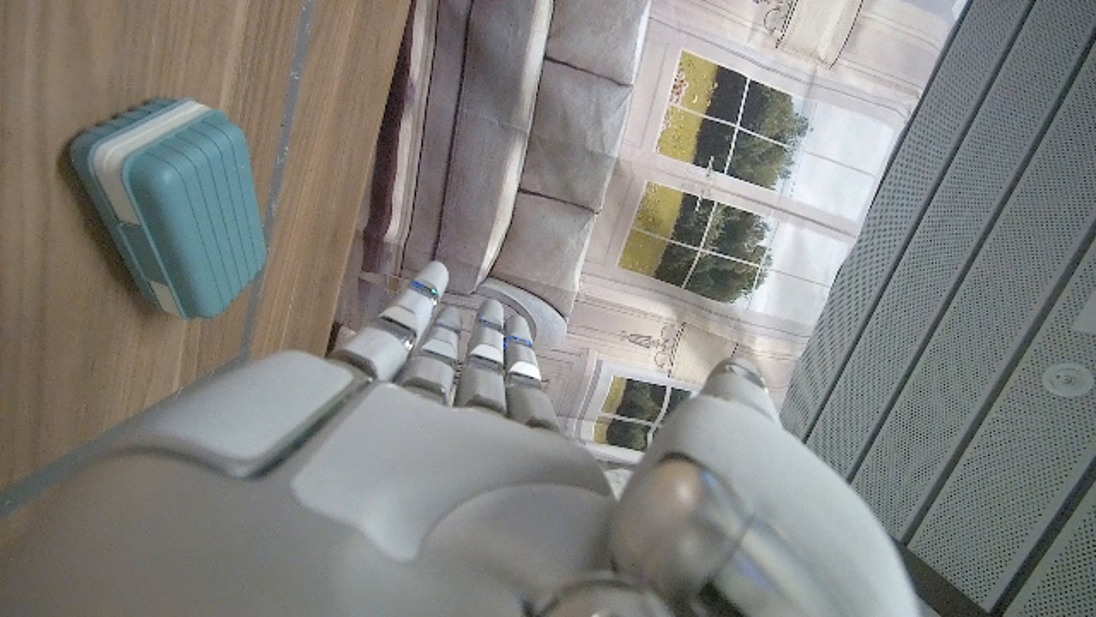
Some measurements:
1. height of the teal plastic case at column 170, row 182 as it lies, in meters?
0.050
